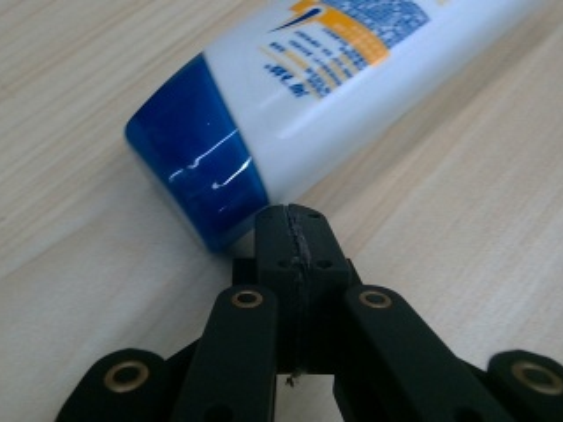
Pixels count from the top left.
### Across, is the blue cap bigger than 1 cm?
yes

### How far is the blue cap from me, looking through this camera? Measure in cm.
10.0 cm

